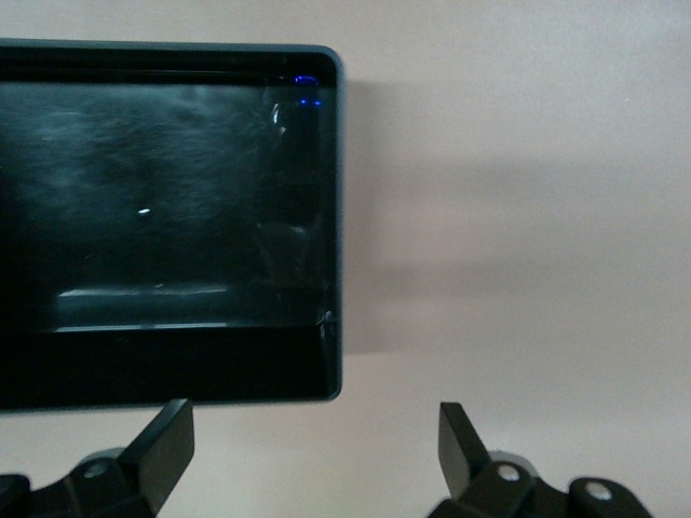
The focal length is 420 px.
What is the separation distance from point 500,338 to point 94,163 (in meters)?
0.404

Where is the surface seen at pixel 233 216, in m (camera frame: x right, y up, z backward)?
(-0.098, 0.038, -0.357)

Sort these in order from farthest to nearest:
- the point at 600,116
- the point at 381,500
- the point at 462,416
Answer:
the point at 381,500
the point at 600,116
the point at 462,416

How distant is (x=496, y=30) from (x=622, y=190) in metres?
0.187

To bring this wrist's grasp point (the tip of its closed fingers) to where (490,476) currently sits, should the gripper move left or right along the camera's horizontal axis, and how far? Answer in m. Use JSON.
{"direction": "right", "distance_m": 0.046}

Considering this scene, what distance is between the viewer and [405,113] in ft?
1.113

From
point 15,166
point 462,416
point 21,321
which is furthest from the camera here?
point 21,321

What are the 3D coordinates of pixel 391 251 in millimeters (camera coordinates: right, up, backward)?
(39, 8, -383)

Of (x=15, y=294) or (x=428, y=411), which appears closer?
(x=15, y=294)

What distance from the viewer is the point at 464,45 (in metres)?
0.324

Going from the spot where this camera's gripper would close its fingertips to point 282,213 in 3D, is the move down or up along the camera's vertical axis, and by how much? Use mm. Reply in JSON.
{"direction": "up", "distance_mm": 101}

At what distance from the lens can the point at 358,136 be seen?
0.343 meters

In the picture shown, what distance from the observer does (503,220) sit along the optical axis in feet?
1.248

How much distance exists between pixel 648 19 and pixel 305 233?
324 millimetres

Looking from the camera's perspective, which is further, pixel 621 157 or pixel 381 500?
pixel 381 500

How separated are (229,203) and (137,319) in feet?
0.471

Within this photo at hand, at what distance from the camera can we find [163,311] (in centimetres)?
38.4

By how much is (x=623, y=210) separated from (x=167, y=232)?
1.356 ft

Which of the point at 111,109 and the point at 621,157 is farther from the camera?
the point at 621,157

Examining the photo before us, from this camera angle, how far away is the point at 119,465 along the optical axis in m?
0.110

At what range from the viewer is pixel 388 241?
0.379 meters

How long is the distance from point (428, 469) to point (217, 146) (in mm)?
421

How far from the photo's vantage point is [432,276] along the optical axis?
15.56 inches

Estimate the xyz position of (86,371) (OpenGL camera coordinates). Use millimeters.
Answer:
(-210, -89, -333)

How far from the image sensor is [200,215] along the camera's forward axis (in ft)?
1.164

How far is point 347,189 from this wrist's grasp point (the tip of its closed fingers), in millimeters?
230

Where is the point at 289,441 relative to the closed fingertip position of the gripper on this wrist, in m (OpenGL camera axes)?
(-0.053, -0.139, -0.292)
